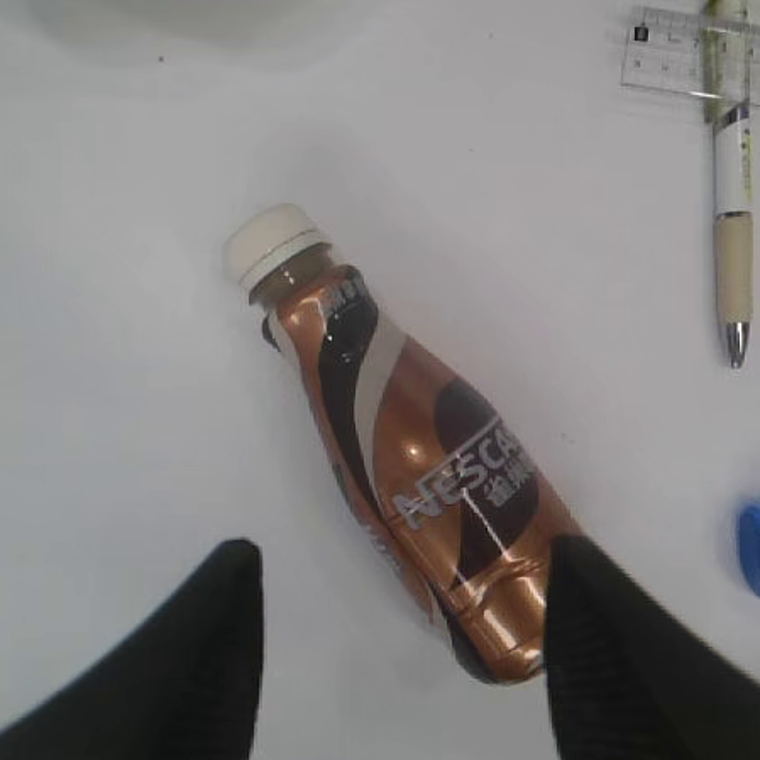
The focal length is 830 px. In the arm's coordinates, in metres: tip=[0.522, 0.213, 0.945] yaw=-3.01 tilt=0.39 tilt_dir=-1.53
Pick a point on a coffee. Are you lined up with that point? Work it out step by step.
Coffee: at (412, 500)
Going straight down, the gripper lands at: (381, 491)
Offset right in the picture ≈ 0.009 m
Offset up in the picture ≈ -0.002 m
Picture right, in the arm's axes = (cos(yaw), sin(yaw)) = (cos(-3.01), sin(-3.01)) = (-0.991, -0.131)
Picture up, in the arm's axes = (-sin(yaw), cos(yaw)) = (0.131, -0.991)
Move = offset right * picture right + offset up * picture up = 0.009 * (-0.991, -0.131) + (-0.002) * (0.131, -0.991) = (-0.009, 0.001) m
Goal = tip + move = (0.522, 0.213) + (-0.009, 0.001) = (0.513, 0.214) m
Length of the move = sqrt((-0.009)^2 + 0.001^2) = 0.009 m
Lined up (within 0.02 m)? 0.009 < 0.02, so yes
